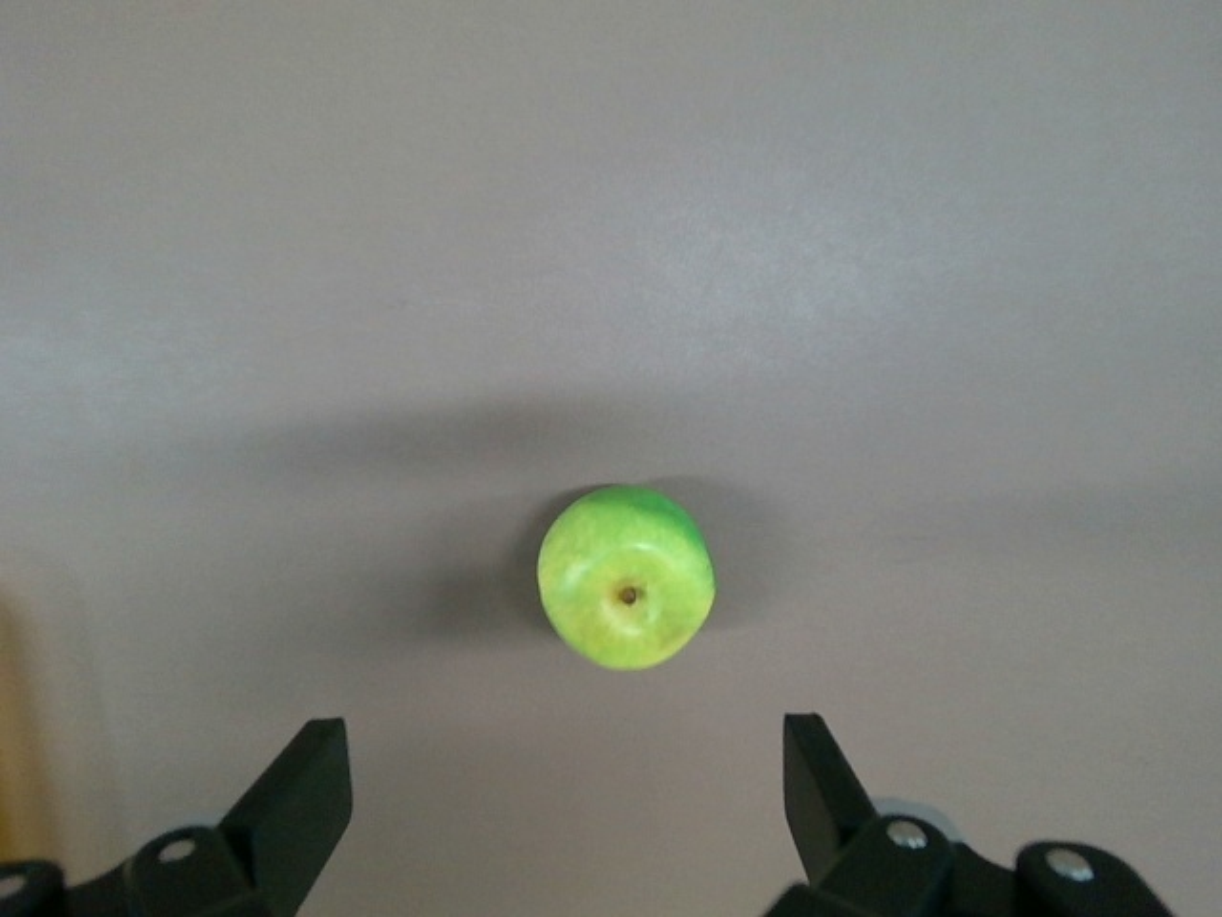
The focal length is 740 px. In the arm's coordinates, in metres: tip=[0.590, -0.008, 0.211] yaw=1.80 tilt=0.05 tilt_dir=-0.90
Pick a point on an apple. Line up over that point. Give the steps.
Apple: pixel (625, 568)
Where the gripper would land: (604, 549)
Gap right in the image ≈ 0.008 m
Gap up in the image ≈ -0.008 m
Image right, in the arm's axes = (cos(yaw), sin(yaw)) = (cos(1.80), sin(1.80)) = (-0.227, 0.974)
Image up, in the arm's axes = (-sin(yaw), cos(yaw)) = (-0.974, -0.227)
Move = gap right × image right + gap up × image up = 0.008 × (-0.227, 0.974) + (-0.008) × (-0.974, -0.227) = (0.006, 0.010) m
New position = tip + move = (0.590, -0.008) + (0.006, 0.010) = (0.596, 0.002) m
Length of the move = √(0.006² + 0.010²) = 0.012 m
Lined up already (within 0.02 m)? 0.012 < 0.02, so yes
